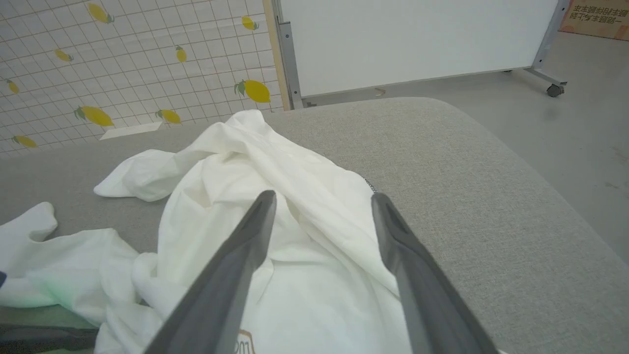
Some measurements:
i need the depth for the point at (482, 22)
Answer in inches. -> Estimated at 38.0 inches.
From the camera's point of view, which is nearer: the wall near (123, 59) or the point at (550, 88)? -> The wall near (123, 59) sits closer.
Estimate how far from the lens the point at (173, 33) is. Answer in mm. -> It's roughly 716 millimetres from the lens.
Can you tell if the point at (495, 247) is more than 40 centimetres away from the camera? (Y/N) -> N
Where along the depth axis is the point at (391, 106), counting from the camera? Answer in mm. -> Maybe 393 millimetres.
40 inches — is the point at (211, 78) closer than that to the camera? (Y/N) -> Y
